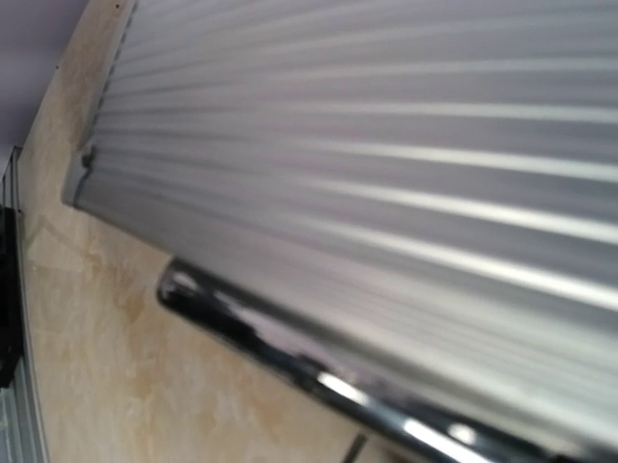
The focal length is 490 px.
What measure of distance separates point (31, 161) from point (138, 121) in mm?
431

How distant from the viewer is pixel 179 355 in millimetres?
185

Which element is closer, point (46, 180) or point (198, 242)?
point (198, 242)

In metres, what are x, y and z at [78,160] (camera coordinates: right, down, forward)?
(-0.061, -0.019, 0.125)

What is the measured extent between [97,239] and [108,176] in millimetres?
179

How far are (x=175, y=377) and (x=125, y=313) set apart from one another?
5.8 cm

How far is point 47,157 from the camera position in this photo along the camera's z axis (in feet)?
1.347

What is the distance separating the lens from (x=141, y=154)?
101 mm

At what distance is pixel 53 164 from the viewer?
0.389 meters

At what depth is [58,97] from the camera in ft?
1.432

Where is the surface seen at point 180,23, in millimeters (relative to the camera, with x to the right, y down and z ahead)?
(-28, -46, 103)

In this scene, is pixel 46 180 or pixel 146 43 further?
pixel 46 180

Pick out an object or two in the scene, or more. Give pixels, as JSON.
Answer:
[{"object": "chrome handle", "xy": [290, 358]}]

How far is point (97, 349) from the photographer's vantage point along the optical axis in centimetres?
24.2

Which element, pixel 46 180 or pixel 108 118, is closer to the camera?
pixel 108 118

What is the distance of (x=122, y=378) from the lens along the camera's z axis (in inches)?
8.50

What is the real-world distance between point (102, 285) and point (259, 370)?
0.460ft

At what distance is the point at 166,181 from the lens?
0.296 feet
